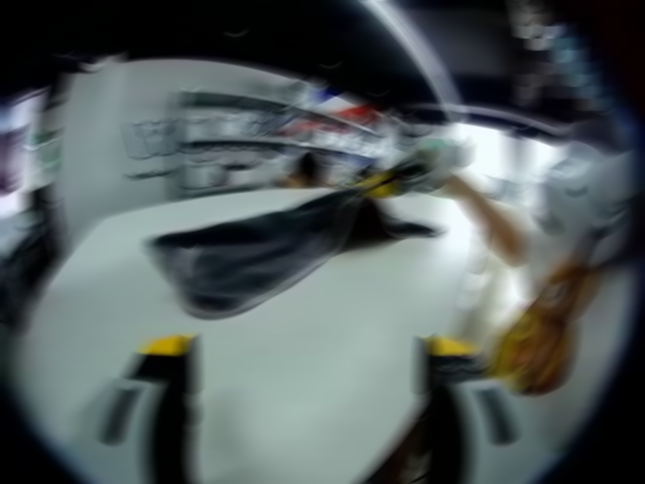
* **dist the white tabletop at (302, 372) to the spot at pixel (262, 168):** 93.3 inches
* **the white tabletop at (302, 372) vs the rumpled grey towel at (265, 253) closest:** the white tabletop
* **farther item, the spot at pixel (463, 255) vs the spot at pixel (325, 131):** the spot at pixel (325, 131)
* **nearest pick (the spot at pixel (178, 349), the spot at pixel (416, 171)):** the spot at pixel (178, 349)
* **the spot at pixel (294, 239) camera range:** 14.8 inches
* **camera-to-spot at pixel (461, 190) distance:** 13.4 inches
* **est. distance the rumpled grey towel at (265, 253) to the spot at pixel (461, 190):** 15.1 inches
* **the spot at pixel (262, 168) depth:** 88.3 inches
